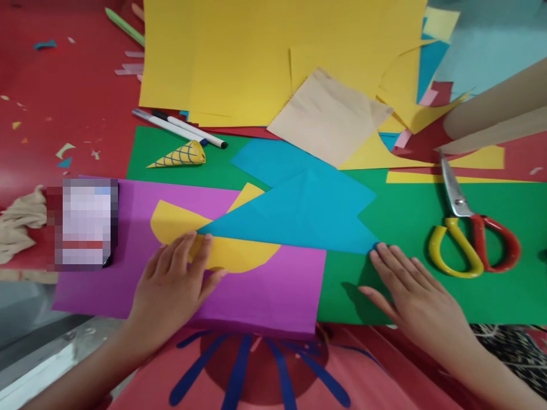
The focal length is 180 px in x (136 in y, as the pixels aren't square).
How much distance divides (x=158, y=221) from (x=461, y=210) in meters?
0.434

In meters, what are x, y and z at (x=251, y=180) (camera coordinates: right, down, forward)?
(-0.032, -0.047, 0.258)

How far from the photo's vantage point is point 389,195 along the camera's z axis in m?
0.267

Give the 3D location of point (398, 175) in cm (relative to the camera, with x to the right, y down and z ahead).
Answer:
(17.9, -5.6, 26.9)

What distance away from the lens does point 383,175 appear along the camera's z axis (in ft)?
0.877

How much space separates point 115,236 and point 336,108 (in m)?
0.393

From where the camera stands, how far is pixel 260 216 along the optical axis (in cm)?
25.6

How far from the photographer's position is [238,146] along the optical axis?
0.258m

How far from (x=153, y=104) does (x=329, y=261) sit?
39.1cm

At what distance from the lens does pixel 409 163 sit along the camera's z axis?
27.0 cm

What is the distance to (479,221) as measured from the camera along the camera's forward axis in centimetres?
26.6

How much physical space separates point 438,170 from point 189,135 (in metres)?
0.367

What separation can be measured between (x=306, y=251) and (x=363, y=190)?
0.142 m

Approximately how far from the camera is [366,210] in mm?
264

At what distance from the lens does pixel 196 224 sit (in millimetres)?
254

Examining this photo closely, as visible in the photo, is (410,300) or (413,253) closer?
(410,300)

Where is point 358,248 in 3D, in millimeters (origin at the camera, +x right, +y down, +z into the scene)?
(121, 82, 262)

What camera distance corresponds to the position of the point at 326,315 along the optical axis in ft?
0.831

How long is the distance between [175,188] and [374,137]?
0.299m

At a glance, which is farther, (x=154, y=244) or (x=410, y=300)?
(x=154, y=244)
